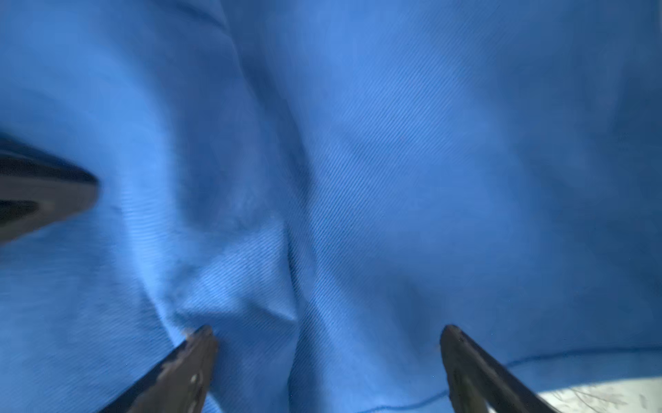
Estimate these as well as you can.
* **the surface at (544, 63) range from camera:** 10 cm
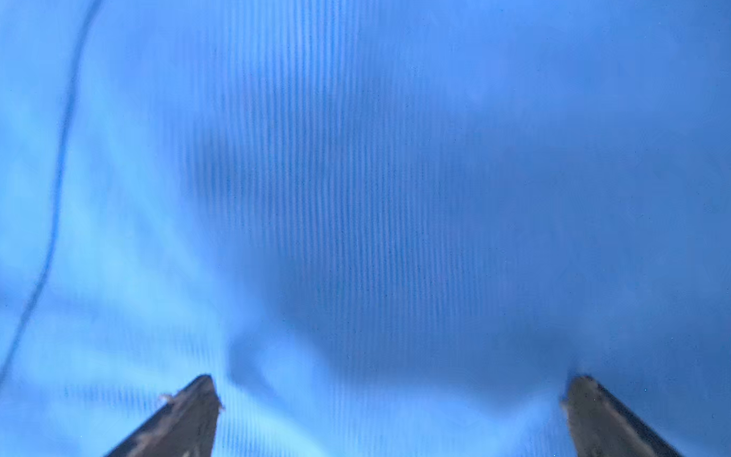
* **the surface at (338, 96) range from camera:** 9 cm
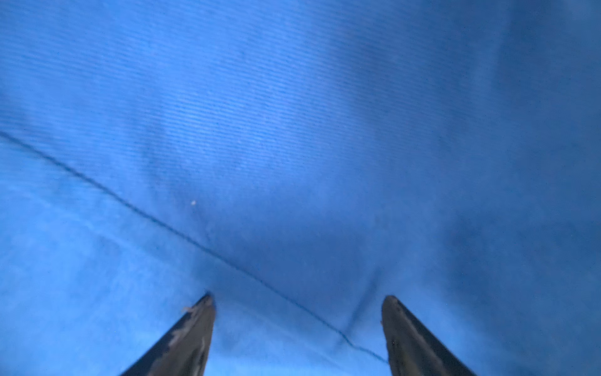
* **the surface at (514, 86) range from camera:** 9 cm
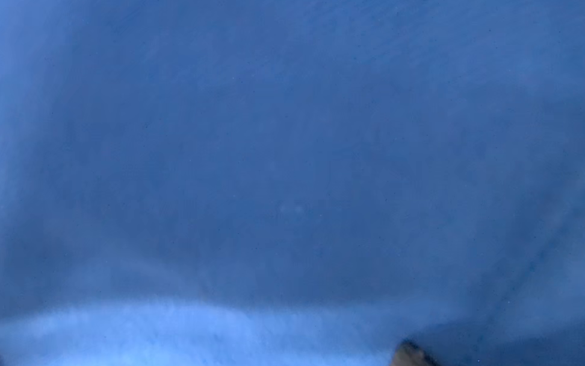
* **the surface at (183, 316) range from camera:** 10 cm
